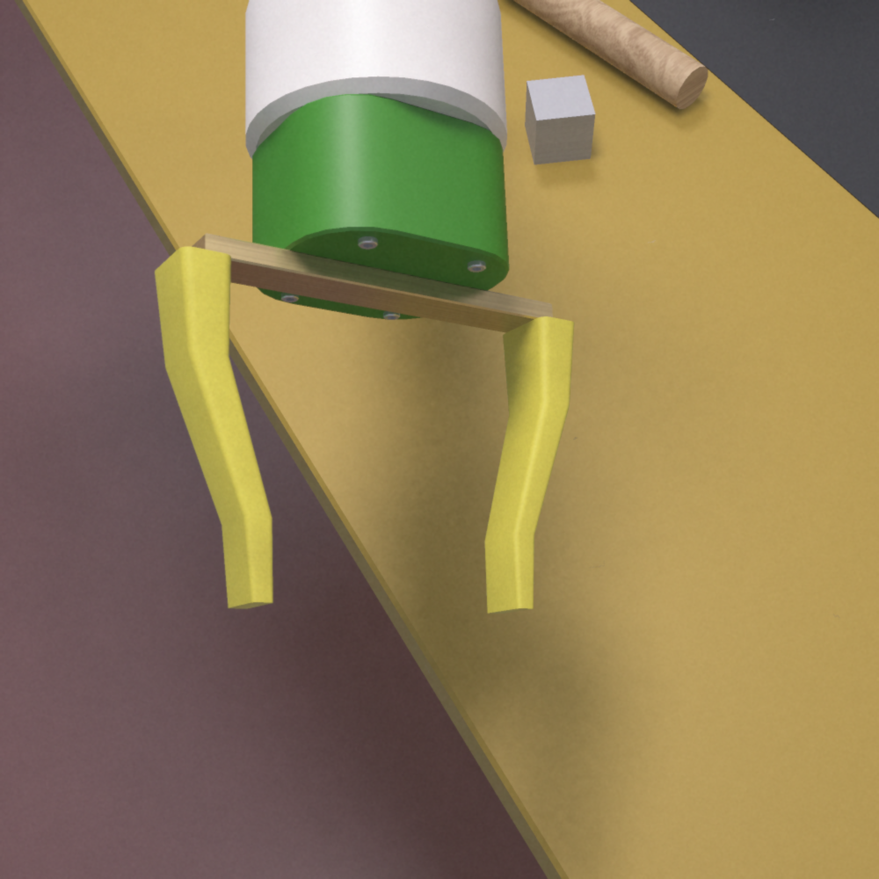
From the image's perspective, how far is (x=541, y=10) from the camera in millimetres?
661

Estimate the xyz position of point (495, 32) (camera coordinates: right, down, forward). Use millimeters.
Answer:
(16, -114, 329)

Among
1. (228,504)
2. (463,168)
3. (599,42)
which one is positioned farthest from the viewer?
(599,42)

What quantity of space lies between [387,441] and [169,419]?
1.079 meters

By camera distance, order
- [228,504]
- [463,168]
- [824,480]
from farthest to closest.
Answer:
[824,480]
[463,168]
[228,504]

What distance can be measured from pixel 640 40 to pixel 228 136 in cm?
22.7

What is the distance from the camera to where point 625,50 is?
24.79 inches

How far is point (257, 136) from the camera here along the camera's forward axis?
323 millimetres

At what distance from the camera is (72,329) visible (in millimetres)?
1635

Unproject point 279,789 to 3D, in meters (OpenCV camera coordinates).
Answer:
(-0.173, 0.381, 1.272)

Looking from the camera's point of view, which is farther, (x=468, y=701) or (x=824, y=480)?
(x=824, y=480)

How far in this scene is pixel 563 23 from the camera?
65.2cm

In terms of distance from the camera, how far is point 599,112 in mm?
633

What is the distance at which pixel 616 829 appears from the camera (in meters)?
0.424

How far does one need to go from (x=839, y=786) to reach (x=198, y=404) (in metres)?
0.287

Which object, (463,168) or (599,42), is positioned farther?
(599,42)

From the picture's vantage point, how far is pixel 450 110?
312 millimetres

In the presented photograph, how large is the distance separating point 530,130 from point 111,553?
3.245 ft

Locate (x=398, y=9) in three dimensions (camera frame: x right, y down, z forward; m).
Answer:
(-0.011, -0.112, 0.305)

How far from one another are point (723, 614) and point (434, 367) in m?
0.171

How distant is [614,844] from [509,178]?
13.30 inches

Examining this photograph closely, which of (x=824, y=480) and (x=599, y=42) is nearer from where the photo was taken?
(x=824, y=480)

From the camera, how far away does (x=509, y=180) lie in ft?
1.989
